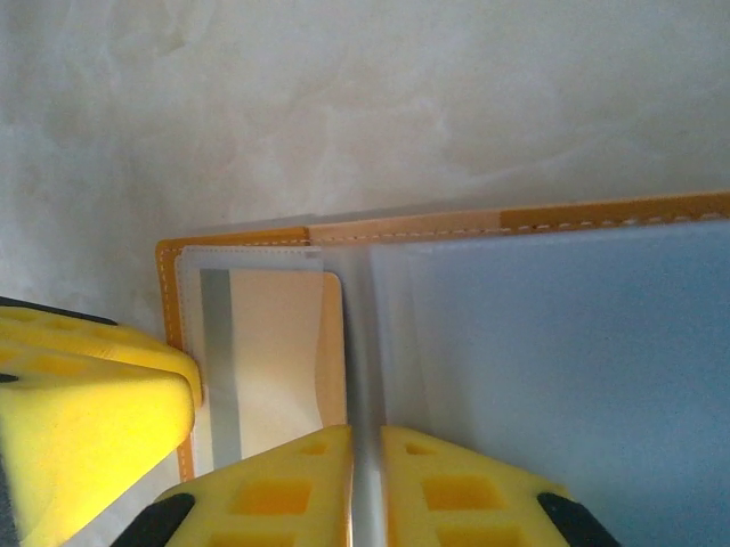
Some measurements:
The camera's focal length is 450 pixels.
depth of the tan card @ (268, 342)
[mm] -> About 108 millimeters
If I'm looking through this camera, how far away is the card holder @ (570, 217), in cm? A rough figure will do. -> About 7 centimeters
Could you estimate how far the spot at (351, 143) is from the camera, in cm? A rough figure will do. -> About 9 centimeters
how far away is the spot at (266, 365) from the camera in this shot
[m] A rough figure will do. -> About 0.11 meters
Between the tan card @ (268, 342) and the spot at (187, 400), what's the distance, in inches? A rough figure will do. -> About 1 inch
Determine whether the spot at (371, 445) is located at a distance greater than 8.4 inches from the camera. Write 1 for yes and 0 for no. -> 0
